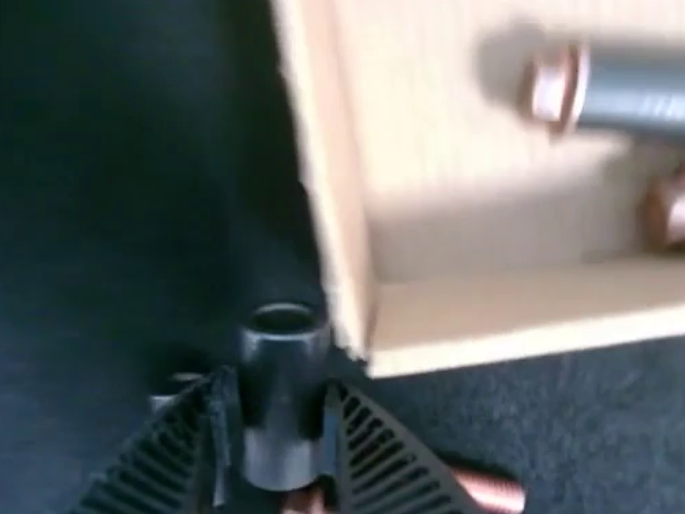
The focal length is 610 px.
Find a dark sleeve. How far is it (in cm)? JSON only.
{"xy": [281, 368], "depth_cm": 12.0}
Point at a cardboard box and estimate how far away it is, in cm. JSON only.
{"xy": [332, 225], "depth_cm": 12.3}
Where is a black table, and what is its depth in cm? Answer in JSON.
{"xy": [26, 184], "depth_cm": 17.1}
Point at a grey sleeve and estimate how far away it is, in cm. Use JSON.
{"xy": [639, 90], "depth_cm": 13.5}
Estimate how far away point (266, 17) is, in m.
0.149
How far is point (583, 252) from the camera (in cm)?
15.1
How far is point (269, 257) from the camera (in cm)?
16.5
